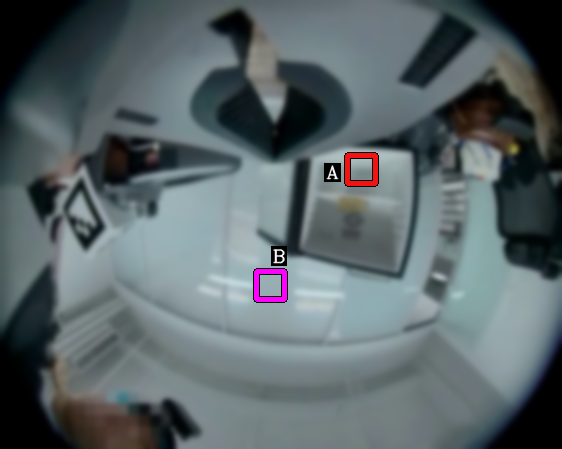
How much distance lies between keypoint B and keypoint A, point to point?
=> 1080 millimetres.
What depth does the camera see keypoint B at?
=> 1103 millimetres.
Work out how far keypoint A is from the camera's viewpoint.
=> 563 millimetres.
